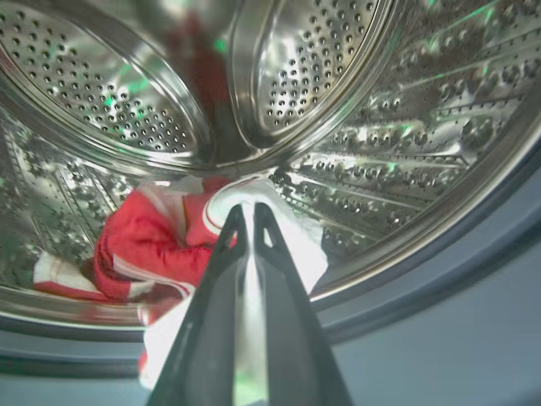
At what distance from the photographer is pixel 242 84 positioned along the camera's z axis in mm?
395

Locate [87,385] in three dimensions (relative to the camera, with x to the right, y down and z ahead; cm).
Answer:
(-11.4, 11.4, 16.5)

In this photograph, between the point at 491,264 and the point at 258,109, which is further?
the point at 258,109

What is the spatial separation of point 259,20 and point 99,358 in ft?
1.27

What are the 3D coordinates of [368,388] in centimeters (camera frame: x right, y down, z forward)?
(5.7, 10.8, 16.3)

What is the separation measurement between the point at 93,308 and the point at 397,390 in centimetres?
20.8

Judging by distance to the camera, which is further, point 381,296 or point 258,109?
point 258,109

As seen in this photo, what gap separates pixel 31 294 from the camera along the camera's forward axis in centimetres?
18.0

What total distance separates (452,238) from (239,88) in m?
0.34

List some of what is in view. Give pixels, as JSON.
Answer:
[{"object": "steel drum", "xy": [110, 113]}, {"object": "clothes", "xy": [303, 242]}]

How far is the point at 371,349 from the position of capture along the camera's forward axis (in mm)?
173

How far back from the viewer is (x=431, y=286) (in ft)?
0.54

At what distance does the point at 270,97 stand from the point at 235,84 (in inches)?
2.11

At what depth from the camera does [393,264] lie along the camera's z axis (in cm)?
19.1

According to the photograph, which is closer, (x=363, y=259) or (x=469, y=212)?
(x=469, y=212)

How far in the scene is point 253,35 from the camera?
1.160ft

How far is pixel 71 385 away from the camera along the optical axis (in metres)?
0.16

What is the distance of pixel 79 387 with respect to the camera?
0.16 meters
